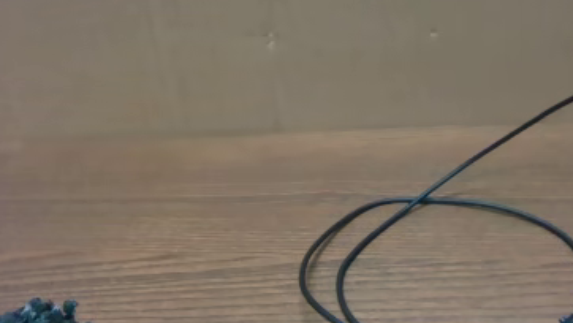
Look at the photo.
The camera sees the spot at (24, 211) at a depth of 57 centimetres.
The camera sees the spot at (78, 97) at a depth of 72 centimetres.
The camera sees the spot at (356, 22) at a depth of 59 centimetres.
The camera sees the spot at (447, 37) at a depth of 57 centimetres.
